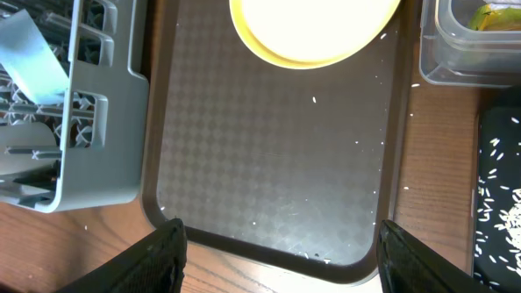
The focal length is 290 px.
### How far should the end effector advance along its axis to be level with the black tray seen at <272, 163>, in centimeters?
Looks like 20.7 centimeters.

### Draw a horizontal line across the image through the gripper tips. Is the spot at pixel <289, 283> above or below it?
In the image, the spot at pixel <289, 283> is below the gripper tips.

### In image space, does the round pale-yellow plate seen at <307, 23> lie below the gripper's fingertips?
No.

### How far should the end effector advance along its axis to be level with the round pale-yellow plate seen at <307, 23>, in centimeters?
Looks like 25.9 centimeters.

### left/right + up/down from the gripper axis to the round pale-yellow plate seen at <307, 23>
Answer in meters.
Move 0.030 meters right and 0.059 meters up.

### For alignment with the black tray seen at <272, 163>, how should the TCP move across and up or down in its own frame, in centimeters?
It's 0.8 centimeters left and 8.5 centimeters down.

